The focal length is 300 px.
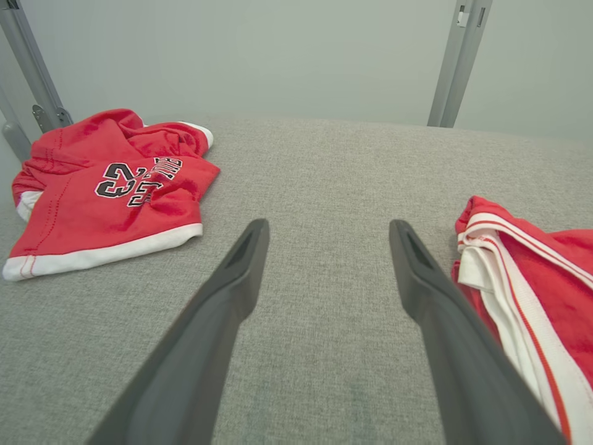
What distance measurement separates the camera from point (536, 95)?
2.037 feet

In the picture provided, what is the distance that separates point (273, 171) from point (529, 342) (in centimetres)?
23.9

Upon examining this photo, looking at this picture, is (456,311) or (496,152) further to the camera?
(496,152)

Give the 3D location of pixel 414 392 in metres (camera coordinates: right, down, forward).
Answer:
(0.061, 0.088, 0.153)

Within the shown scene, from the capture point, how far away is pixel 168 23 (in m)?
0.648

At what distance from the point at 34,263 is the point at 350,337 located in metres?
0.213

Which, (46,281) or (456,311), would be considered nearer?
(456,311)

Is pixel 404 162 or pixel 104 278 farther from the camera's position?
pixel 404 162

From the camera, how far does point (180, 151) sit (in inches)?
11.54

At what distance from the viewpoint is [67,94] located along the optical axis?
31.18 inches

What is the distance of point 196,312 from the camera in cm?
7.2

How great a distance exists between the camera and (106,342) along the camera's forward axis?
0.590 feet

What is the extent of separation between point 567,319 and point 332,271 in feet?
0.444

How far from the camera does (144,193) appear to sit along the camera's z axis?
0.241 metres

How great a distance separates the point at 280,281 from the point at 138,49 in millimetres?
745

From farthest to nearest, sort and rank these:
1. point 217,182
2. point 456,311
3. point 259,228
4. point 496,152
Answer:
1. point 496,152
2. point 217,182
3. point 259,228
4. point 456,311

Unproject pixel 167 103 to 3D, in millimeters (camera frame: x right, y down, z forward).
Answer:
(-324, -300, 767)

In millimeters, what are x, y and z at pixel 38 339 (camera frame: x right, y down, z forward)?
(-151, 68, 183)

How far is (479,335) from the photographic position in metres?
0.060

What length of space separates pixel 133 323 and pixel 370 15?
0.664 m

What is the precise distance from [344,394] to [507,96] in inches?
30.08

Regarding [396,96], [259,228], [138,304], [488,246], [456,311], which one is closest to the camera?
[456,311]

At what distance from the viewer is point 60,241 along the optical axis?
0.728ft
